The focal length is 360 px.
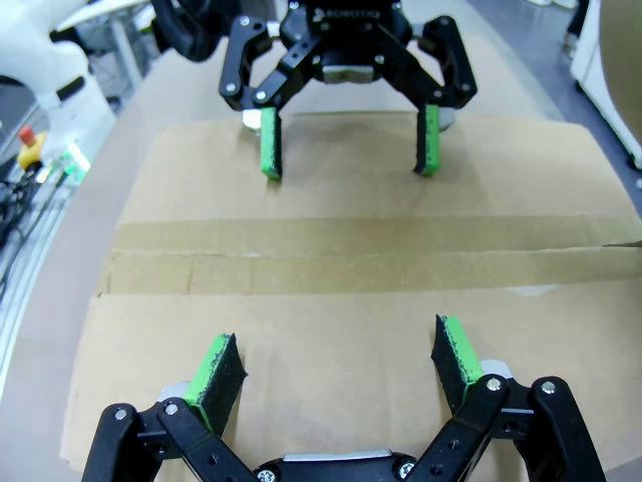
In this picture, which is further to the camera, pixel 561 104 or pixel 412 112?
pixel 561 104

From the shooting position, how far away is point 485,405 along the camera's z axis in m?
0.09

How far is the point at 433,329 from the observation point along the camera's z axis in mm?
157

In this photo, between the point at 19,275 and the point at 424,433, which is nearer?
the point at 424,433

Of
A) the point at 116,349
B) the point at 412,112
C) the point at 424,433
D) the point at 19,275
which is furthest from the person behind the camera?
the point at 19,275

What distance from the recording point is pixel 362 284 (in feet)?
0.58

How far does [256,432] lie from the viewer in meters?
0.13

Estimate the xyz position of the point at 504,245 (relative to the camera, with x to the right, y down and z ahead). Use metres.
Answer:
(0.099, -0.001, 0.182)

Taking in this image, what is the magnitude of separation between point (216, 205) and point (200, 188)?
23mm

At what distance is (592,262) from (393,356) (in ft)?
0.42

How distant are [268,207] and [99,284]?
114 mm

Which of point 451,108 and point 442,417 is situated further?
point 451,108

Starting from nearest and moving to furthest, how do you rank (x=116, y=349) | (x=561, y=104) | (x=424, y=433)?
(x=424, y=433) < (x=116, y=349) < (x=561, y=104)

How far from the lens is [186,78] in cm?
51.2

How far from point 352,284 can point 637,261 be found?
7.02 inches

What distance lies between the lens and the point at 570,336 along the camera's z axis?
0.14 metres

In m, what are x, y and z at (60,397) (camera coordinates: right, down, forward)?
(-0.227, 0.129, 0.239)

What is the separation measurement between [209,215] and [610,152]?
6.746 ft

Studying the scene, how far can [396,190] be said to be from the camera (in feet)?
0.70

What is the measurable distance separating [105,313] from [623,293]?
0.29 m

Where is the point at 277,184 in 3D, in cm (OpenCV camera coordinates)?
(-2.8, -4.0, 22.6)

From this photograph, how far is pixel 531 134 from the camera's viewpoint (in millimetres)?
233

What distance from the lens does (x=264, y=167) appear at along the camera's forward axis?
0.705 feet
